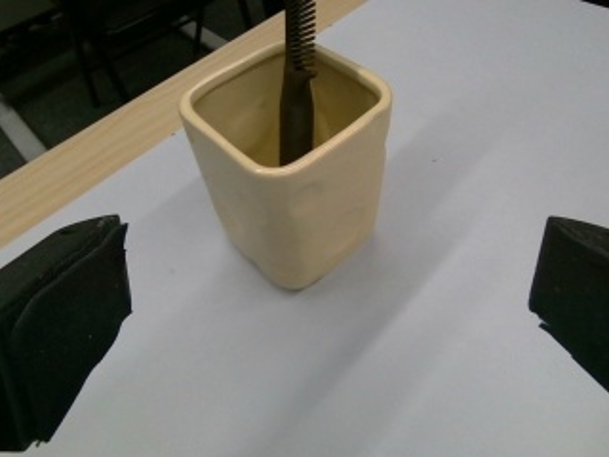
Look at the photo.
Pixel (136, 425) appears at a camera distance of 218 millimetres.
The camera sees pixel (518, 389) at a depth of 217 millimetres.
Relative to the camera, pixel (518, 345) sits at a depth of 229 millimetres.
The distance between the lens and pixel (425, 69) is 378 millimetres.
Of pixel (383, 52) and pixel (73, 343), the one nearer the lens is pixel (73, 343).
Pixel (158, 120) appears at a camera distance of 394 millimetres.
